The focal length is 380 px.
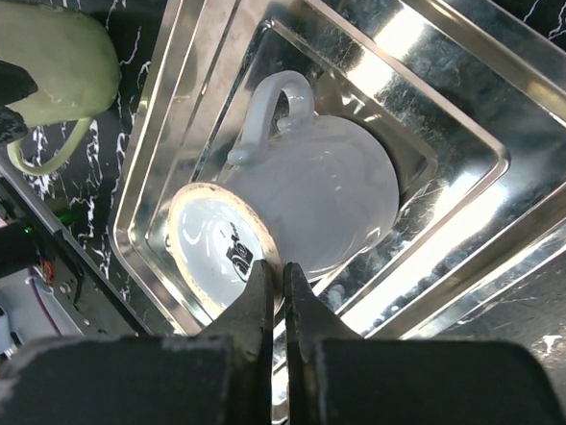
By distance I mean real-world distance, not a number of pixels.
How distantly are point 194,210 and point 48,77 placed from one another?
0.18 metres

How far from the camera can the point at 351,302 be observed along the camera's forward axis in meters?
0.25

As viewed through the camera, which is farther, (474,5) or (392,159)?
(392,159)

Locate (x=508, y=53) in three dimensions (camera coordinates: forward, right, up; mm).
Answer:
(152, 92, 65)

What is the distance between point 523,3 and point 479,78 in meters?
0.03

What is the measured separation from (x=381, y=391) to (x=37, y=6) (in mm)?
336

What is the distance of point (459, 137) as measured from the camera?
0.18 m

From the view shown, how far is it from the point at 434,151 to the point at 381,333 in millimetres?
121

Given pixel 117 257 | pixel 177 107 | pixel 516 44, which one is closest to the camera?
pixel 516 44

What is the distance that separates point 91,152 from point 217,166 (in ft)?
0.56

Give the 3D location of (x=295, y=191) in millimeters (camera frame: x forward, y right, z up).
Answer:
(157, 5, 9)

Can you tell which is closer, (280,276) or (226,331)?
(226,331)

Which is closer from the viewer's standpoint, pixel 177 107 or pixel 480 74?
pixel 480 74

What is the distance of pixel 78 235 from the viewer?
17.58 inches

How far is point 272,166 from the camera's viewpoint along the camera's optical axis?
161 mm

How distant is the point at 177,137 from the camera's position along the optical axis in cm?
29.1

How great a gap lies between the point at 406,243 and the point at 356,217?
5.4 centimetres

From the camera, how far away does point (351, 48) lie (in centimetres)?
19.6

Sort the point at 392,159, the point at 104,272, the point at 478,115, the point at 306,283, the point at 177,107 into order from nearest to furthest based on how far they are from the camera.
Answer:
the point at 306,283
the point at 478,115
the point at 392,159
the point at 177,107
the point at 104,272

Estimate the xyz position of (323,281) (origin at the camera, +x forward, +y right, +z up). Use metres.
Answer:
(0.257, 0.027, -0.047)

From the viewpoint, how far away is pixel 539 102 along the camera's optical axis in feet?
0.52

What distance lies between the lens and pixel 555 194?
165mm

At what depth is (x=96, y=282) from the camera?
0.46 metres
